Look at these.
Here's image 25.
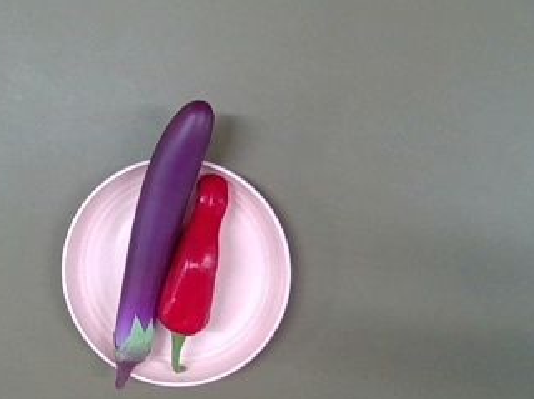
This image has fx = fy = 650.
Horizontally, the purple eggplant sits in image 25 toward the left.
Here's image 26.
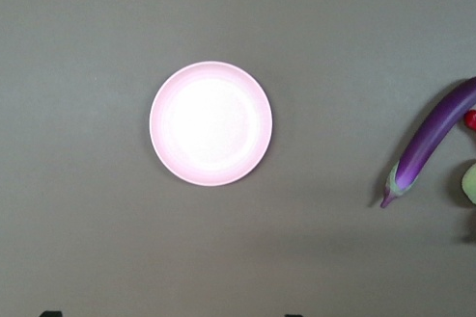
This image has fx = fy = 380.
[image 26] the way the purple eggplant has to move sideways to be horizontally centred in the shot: left.
